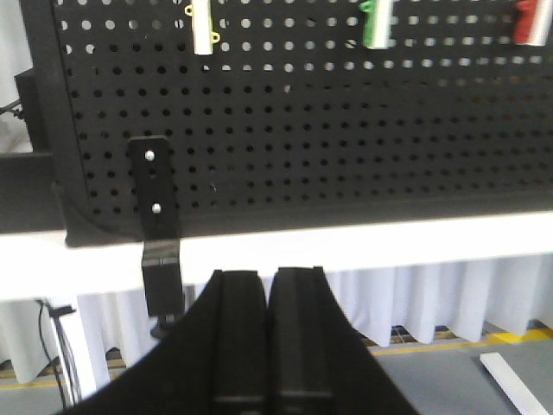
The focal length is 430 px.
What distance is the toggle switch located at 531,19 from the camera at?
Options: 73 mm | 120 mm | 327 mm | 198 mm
327 mm
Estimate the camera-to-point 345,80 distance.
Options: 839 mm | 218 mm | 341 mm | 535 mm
341 mm
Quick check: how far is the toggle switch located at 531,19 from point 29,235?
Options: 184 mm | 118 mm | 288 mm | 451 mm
451 mm
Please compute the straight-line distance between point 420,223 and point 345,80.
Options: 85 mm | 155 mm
155 mm
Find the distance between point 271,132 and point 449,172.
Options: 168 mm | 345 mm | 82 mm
168 mm
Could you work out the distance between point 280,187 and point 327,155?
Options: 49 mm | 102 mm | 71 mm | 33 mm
49 mm
